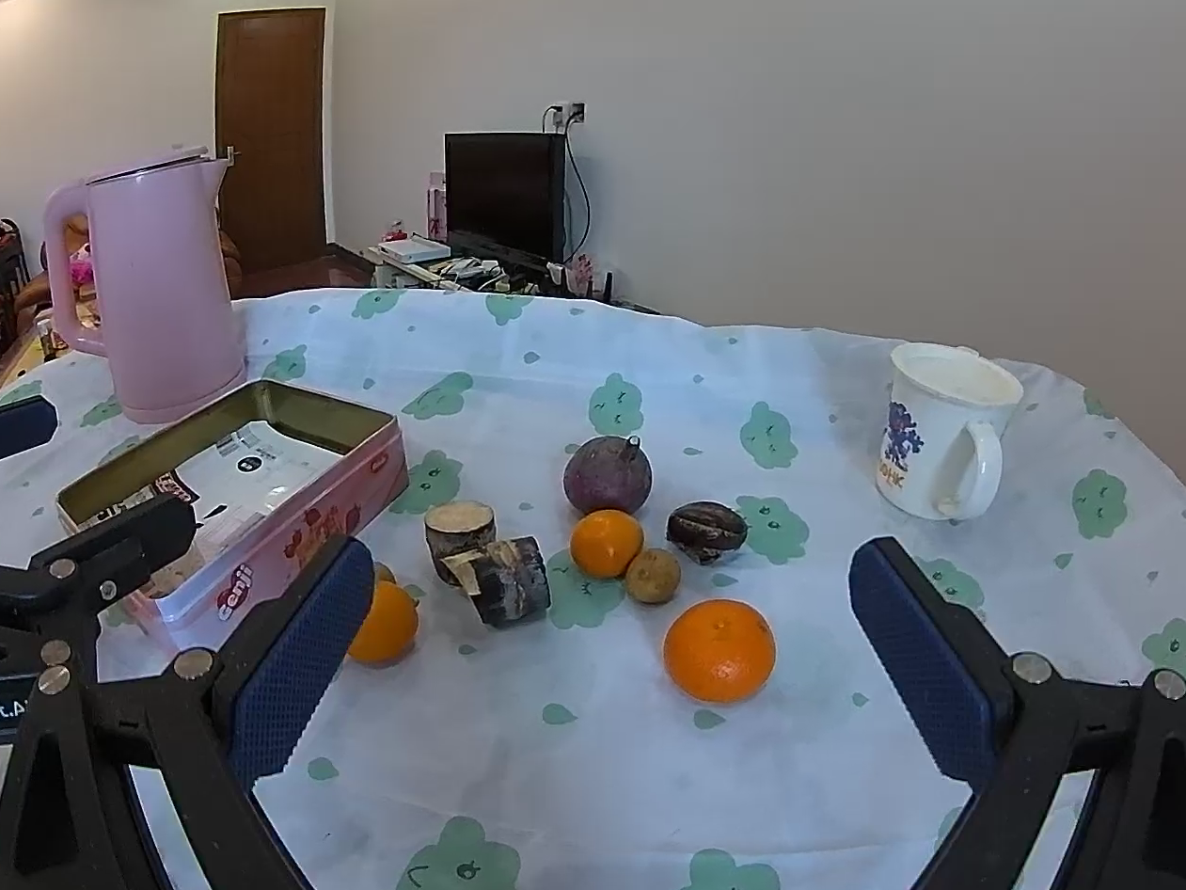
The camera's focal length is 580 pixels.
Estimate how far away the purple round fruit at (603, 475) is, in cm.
33.0
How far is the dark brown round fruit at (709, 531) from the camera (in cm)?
32.0
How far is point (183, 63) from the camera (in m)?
2.830
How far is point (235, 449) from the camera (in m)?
0.361
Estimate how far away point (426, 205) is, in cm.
259.0
